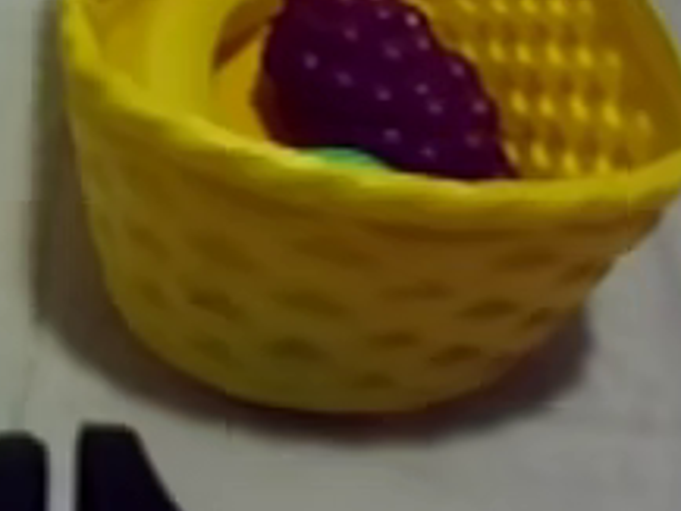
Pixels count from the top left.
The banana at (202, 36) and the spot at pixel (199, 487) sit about 168 millimeters from each other.
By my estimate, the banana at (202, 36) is 415 millimeters from the camera.
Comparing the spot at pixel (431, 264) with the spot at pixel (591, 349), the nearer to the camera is the spot at pixel (431, 264).
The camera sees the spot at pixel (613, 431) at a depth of 372 millimeters.
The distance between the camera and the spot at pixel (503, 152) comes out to 393 millimeters.
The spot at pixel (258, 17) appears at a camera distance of 443 millimeters.
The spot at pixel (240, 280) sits 292 millimeters from the camera.
